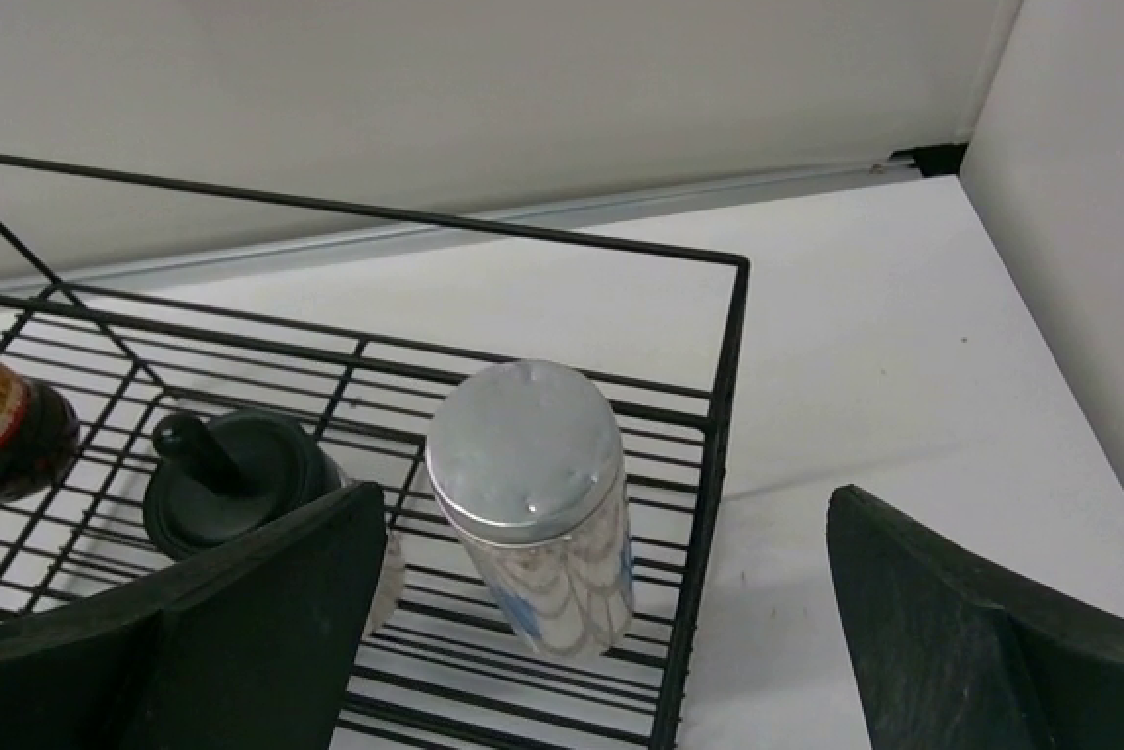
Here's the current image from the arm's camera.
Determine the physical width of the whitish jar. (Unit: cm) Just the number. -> 5.5
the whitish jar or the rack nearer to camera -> whitish jar
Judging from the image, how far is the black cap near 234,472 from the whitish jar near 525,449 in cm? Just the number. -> 11.3
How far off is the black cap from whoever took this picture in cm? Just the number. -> 26.2
